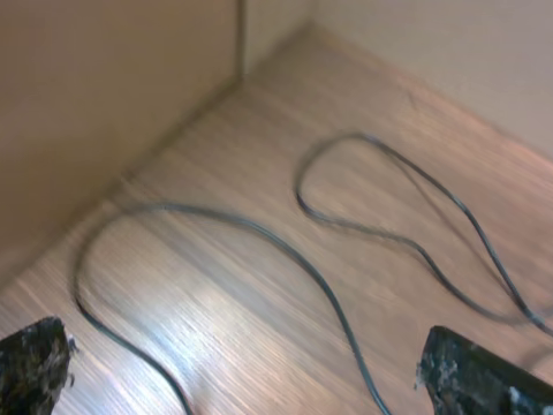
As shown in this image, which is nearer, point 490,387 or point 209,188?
point 490,387

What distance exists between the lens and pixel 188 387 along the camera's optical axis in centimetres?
24.0

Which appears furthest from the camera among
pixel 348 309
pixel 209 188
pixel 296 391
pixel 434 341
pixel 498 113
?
pixel 498 113

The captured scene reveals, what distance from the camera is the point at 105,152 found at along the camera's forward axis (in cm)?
25.7

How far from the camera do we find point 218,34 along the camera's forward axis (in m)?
0.283

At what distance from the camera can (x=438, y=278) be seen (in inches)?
11.46

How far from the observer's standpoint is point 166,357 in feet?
0.807

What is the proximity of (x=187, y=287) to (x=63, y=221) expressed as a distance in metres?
0.104

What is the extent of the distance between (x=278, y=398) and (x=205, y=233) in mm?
126

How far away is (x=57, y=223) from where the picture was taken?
0.850ft

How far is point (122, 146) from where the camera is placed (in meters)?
0.270

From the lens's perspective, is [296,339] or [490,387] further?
[296,339]

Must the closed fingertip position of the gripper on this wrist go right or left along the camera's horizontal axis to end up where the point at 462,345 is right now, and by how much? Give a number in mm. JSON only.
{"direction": "right", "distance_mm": 48}

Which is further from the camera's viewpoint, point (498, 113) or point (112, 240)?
point (498, 113)

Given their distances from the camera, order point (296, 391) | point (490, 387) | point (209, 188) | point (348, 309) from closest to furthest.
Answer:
point (490, 387), point (296, 391), point (348, 309), point (209, 188)

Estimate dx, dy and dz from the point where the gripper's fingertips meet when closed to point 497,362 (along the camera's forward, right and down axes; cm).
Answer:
(-2.0, 5.0, -0.4)

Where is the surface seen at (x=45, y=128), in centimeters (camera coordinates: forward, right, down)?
(20.2, -13.1, -4.5)

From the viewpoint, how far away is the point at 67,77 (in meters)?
0.195

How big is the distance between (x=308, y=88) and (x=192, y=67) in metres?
0.123

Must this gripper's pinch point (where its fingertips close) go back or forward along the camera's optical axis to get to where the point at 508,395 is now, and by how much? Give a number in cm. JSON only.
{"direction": "back", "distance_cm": 2.6}

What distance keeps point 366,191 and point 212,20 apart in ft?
0.591

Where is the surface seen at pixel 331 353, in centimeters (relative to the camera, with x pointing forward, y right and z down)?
(26.0, 3.7, 10.0)

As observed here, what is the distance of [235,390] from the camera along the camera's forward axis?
0.243m

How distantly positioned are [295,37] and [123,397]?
1.167 ft

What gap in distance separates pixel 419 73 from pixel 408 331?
9.35 inches

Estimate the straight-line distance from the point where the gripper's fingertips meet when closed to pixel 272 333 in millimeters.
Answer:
175

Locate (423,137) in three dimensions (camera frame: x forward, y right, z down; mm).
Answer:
(348, 133, -63)
